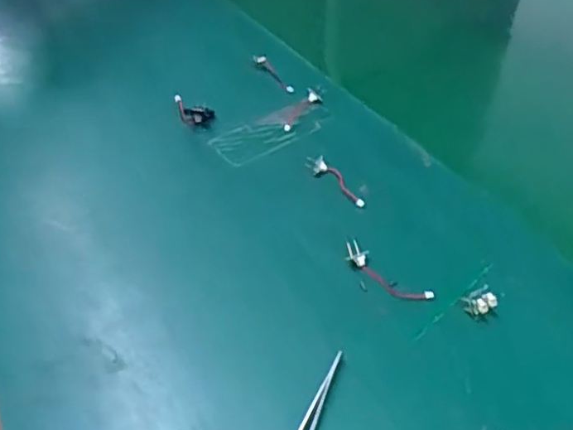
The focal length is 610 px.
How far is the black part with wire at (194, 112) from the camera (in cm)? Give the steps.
Opposite edges: (173, 100), (215, 117)
Actual span ~ 3.7 cm
Span in pixels = sqrt((215 - 173)**2 + (117 - 100)**2) = 45 px
Distance = focal length * actual span / span in pixels = 610 * 3.7 / 45 = 50.2 cm
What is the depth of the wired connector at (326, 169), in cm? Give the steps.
Opposite edges: (310, 160), (365, 205)
Actual span ~ 5.1 cm
Span in pixels = sqrt((365 - 310)**2 + (205 - 160)**2) = 71 px
Distance = focal length * actual span / span in pixels = 610 * 5.1 / 71 = 43.8 cm
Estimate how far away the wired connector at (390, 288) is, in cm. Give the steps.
Opposite edges: (345, 243), (432, 300)
Actual span ~ 6.6 cm
Span in pixels = sqrt((432 - 345)**2 + (300 - 243)**2) = 104 px
Distance = focal length * actual span / span in pixels = 610 * 6.6 / 104 = 38.7 cm
